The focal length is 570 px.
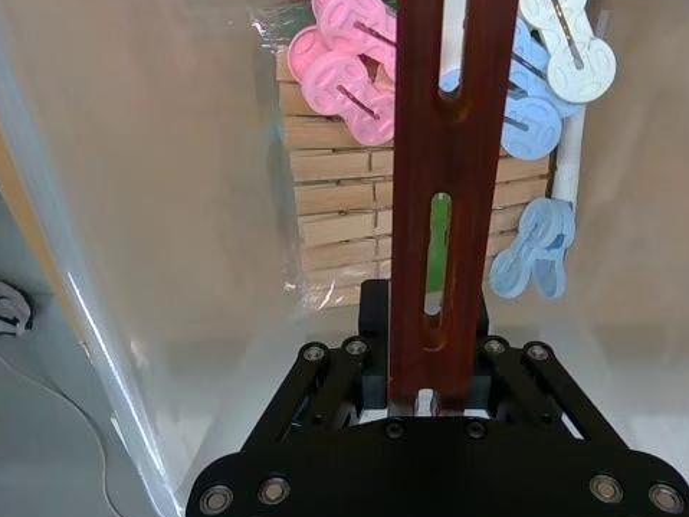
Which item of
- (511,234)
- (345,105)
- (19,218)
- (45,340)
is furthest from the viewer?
(45,340)

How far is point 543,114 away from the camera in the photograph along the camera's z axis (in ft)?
0.695

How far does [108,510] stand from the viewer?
4.914ft

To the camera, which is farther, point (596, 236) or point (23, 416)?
point (23, 416)

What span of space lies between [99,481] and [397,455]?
1.529 meters

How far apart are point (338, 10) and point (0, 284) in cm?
109.6

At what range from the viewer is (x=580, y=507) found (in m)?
0.103

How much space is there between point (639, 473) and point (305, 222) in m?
0.180

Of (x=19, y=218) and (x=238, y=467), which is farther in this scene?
(x=19, y=218)

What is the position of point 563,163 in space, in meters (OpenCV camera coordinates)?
(0.102, -0.044, 0.254)

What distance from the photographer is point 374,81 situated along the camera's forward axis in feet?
0.697

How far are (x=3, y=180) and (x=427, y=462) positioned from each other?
318mm

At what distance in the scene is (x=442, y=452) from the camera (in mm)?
117

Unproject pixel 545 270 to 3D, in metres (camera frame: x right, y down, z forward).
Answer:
(0.101, 0.006, 0.275)

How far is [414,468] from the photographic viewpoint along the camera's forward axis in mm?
114

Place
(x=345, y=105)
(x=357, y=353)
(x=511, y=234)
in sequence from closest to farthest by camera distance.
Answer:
1. (x=357, y=353)
2. (x=345, y=105)
3. (x=511, y=234)

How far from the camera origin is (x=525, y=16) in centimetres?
20.0

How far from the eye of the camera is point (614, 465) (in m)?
0.111

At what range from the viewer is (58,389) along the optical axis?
1250 millimetres

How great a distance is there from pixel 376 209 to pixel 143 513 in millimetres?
1499

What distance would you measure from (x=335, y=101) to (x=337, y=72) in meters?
0.011

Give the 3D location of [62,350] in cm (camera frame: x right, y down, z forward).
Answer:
(-56.6, 18.5, 117.8)

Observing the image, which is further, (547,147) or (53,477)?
(53,477)
